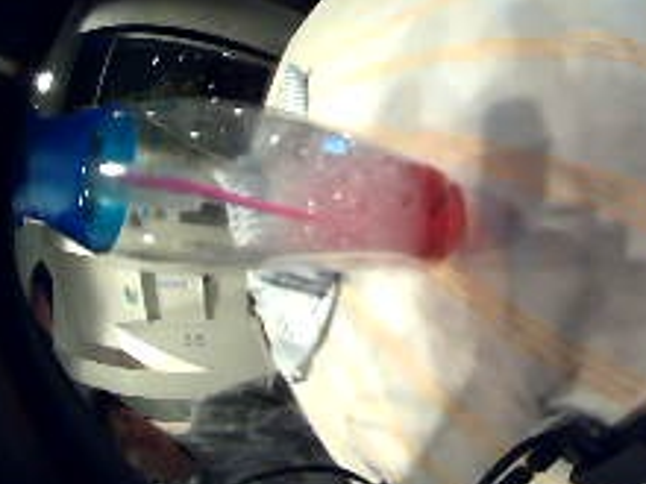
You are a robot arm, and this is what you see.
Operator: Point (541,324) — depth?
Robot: around 61 millimeters
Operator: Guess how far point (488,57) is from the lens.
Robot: around 74 millimeters
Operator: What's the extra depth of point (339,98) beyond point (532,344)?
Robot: around 166 millimeters
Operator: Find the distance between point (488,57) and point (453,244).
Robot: around 113 millimeters
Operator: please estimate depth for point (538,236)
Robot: around 65 millimeters
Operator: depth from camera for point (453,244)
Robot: around 101 millimeters
